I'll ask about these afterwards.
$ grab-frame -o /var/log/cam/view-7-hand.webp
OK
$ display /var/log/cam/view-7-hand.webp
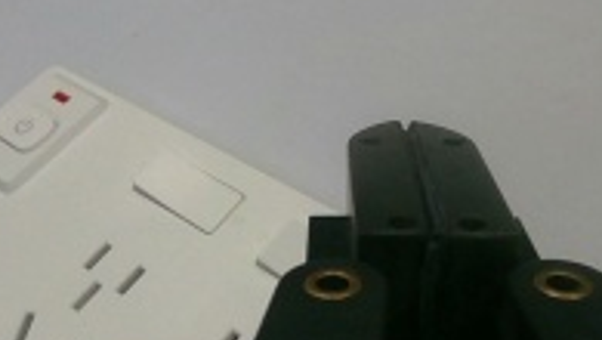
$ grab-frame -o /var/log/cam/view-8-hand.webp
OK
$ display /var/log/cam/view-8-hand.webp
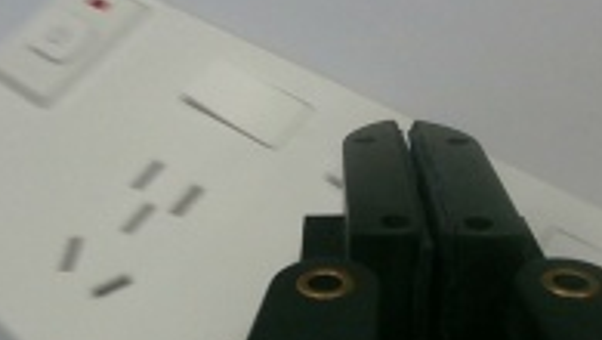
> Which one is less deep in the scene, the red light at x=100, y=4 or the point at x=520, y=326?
the point at x=520, y=326
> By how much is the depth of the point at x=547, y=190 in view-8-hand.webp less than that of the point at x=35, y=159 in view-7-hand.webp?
68 millimetres
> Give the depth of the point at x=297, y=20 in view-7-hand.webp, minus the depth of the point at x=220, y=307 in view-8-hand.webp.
121 millimetres
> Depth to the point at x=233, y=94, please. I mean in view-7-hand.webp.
234 millimetres
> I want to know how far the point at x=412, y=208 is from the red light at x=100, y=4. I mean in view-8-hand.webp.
132 millimetres
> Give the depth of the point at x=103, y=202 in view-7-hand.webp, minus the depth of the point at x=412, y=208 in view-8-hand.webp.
93 millimetres
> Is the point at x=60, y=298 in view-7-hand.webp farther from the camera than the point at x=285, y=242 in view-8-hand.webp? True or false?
true
